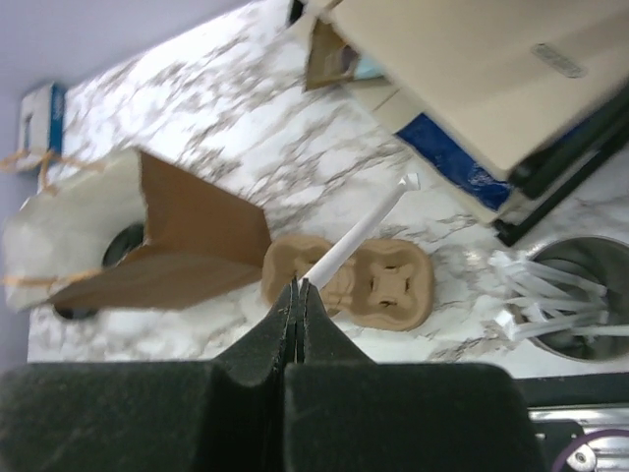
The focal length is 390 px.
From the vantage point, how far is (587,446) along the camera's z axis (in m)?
0.415

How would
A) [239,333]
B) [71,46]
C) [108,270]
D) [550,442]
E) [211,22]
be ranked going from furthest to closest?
[71,46] > [211,22] > [239,333] > [550,442] > [108,270]

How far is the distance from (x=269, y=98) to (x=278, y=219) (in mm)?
217

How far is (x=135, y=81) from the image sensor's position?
808 millimetres

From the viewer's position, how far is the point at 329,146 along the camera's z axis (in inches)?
23.75

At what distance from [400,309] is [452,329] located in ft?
0.269

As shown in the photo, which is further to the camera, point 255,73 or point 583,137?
point 255,73

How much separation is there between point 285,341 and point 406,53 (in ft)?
1.019

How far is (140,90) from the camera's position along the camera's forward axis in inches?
31.34

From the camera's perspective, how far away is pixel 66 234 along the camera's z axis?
50.2 cm

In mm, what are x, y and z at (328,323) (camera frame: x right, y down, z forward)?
(3, 22, 100)

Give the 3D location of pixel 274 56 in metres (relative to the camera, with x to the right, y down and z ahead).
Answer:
(-0.075, -0.319, 0.675)

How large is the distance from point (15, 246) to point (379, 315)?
0.439m

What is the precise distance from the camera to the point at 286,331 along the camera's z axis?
0.308 feet

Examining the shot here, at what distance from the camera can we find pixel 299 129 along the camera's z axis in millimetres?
629

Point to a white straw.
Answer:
(359, 234)

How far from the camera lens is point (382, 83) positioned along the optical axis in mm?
555

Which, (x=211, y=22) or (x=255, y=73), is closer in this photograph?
(x=255, y=73)
